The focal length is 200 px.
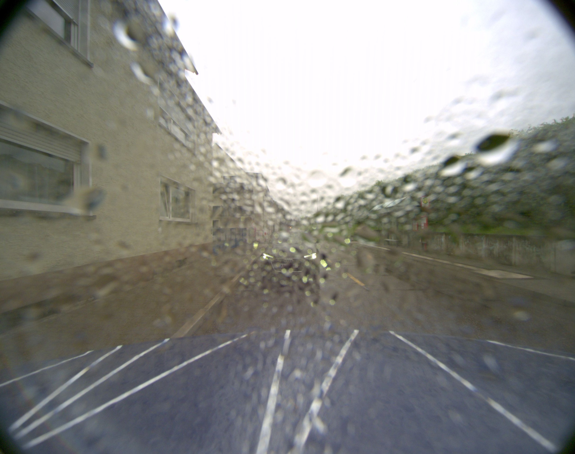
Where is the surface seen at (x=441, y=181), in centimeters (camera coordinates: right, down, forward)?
(928, -289, 1223)

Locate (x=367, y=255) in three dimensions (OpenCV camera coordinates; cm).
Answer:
(451, 154, 1162)

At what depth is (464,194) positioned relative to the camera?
421 inches

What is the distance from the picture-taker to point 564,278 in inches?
214

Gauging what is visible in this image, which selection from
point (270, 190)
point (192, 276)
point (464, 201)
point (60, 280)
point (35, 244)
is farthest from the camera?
point (270, 190)

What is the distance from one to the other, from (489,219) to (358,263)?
7.16 metres

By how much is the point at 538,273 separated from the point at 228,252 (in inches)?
543

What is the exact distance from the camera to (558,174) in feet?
22.6

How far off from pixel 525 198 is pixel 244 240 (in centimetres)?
1729

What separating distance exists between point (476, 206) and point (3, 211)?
15.7m

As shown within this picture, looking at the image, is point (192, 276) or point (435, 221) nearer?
point (192, 276)

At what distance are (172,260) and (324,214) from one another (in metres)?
44.9

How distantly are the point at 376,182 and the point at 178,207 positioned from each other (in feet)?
61.1

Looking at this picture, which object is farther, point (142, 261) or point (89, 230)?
point (142, 261)

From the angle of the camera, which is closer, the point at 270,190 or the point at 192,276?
the point at 192,276

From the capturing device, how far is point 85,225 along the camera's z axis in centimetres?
369

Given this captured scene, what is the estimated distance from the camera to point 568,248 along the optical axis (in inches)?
214

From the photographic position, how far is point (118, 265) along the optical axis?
445cm

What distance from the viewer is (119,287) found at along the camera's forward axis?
4452 millimetres

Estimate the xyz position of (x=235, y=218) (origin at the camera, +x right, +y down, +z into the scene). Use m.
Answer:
(-6.99, -1.38, 26.50)

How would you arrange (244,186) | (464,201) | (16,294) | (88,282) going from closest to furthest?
(16,294), (88,282), (464,201), (244,186)

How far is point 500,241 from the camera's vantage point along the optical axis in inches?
281

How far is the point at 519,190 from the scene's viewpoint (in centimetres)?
828
